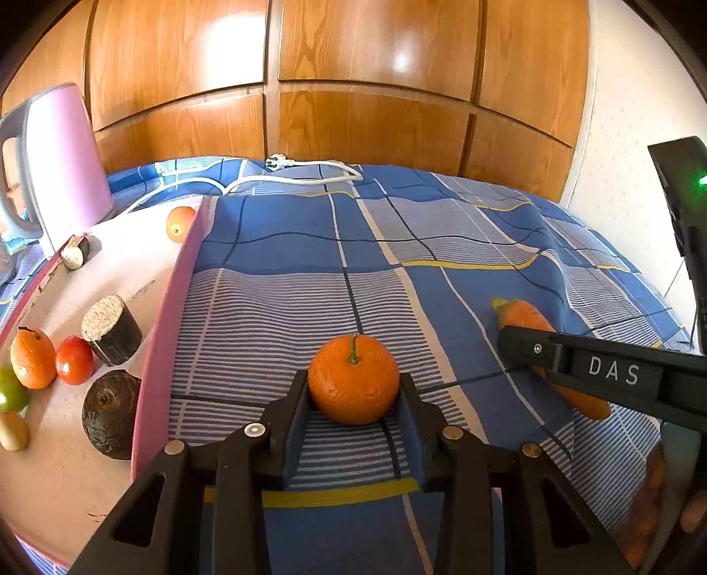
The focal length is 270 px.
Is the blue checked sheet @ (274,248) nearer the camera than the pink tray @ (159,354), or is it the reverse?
The pink tray is closer.
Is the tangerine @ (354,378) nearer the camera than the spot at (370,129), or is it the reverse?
The tangerine @ (354,378) is closer.
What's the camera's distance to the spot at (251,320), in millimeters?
155 millimeters or so.
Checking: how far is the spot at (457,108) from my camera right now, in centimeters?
Close to 39 centimeters.
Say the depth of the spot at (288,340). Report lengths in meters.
I'd say 0.14 meters.
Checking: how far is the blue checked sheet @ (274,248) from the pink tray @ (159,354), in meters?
About 0.14 meters.
